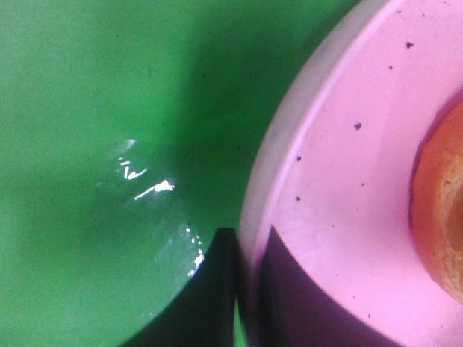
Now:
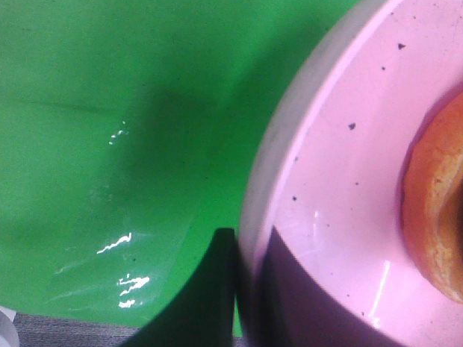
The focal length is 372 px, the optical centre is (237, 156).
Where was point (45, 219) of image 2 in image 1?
[18, 322]
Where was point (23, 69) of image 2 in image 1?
out of view
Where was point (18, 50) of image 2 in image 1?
out of view
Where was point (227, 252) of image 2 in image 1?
on the gripper
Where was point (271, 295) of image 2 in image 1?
on the gripper
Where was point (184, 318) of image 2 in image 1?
on the gripper
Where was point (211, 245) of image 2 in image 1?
on the gripper
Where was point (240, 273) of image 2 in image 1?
on the gripper
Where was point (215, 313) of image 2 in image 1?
on the gripper
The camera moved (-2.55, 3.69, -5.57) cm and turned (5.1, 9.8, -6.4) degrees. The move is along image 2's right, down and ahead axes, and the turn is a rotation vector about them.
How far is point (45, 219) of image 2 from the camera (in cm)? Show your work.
In image 1: (18, 322)
Lens distortion: small
Without the rotation = (18, 322) rotated by (-5.1, -9.8, 6.4) degrees = (-116, 355)
Disparity in x = -116 - 45 = -161 px
Pixels from centre = -116 - 237 = -353 px
Depth = (focal length · move right - pixels from centre · move ahead) / disparity = (372 · (-2.55) - (-353) · (-5.57)) / (-161) = (-948.6 - 1966.21) / (-161) = -2914.81 / (-161) = 18.1 cm
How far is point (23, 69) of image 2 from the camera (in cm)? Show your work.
In image 1: out of view, so can't triangulate
Depth by eye ≈ 16.3 cm
